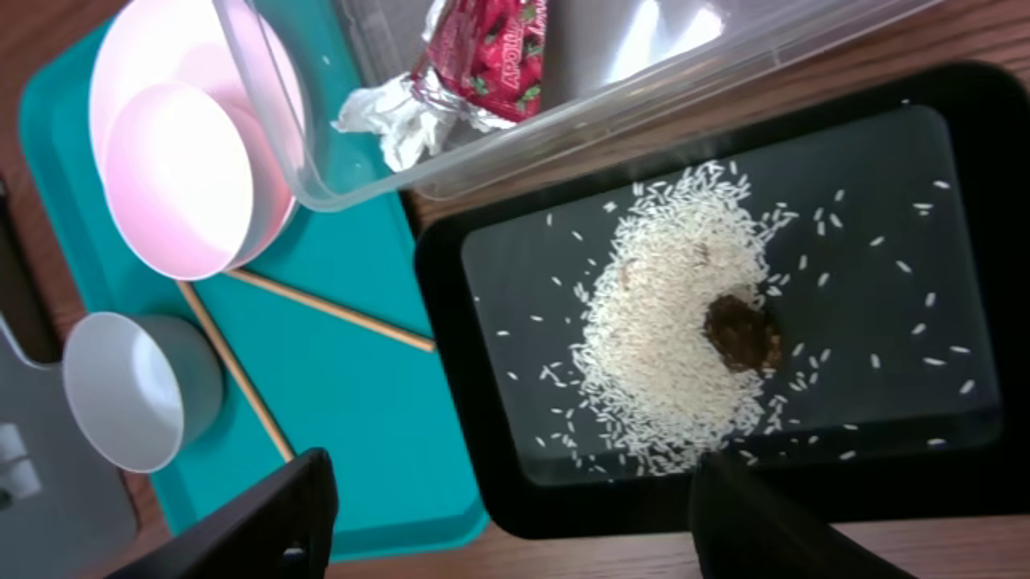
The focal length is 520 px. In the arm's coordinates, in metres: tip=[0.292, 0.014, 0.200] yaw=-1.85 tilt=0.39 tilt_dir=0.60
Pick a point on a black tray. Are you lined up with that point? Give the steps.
Black tray: pixel (959, 103)
Spot straight below the gripper: (625, 285)
Gap right in the image ≈ 0.138 m
Gap up in the image ≈ 0.088 m
Image right, in the arm's axes = (cos(yaw), sin(yaw)) = (cos(-1.85), sin(-1.85)) = (-0.276, -0.961)
Image up, in the arm's axes = (-sin(yaw), cos(yaw)) = (0.961, -0.276)
Move = gap right × image right + gap up × image up = 0.138 × (-0.276, -0.961) + 0.088 × (0.961, -0.276) = (0.046, -0.157) m
New position = tip + move = (0.292, 0.014) + (0.046, -0.157) = (0.338, -0.143) m
Distance to move = √(0.046² + (-0.157)²) = 0.164 m
Lined up (within 0.02 m)? 0.164 ≥ 0.02, so no
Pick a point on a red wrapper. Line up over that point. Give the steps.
Red wrapper: pixel (485, 53)
Spot straight below the gripper: (625, 285)
Gap right in the image ≈ -0.065 m
Gap up in the image ≈ 0.114 m
Image right, in the arm's axes = (cos(yaw), sin(yaw)) = (cos(-1.85), sin(-1.85)) = (-0.276, -0.961)
Image up, in the arm's axes = (-sin(yaw), cos(yaw)) = (0.961, -0.276)
Move = gap right × image right + gap up × image up = -0.065 × (-0.276, -0.961) + 0.114 × (0.961, -0.276) = (0.127, 0.031) m
New position = tip + move = (0.292, 0.014) + (0.127, 0.031) = (0.419, 0.045) m
Distance to move = √(0.127² + 0.031²) = 0.131 m
Lined up before the move (within 0.02 m)? 0.131 ≥ 0.02, so no
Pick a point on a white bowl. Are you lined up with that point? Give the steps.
White bowl: pixel (140, 362)
Spot straight below the gripper: (625, 285)
Gap right in the image ≈ -0.377 m
Gap up in the image ≈ -0.086 m
Image right, in the arm's axes = (cos(yaw), sin(yaw)) = (cos(-1.85), sin(-1.85)) = (-0.276, -0.961)
Image up, in the arm's axes = (-sin(yaw), cos(yaw)) = (0.961, -0.276)
Move = gap right × image right + gap up × image up = -0.377 × (-0.276, -0.961) + (-0.086) × (0.961, -0.276) = (0.021, 0.386) m
New position = tip + move = (0.292, 0.014) + (0.021, 0.386) = (0.313, 0.400) m
Distance to move = √(0.021² + 0.386²) = 0.387 m
Lined up (within 0.02 m)? 0.387 ≥ 0.02, so no
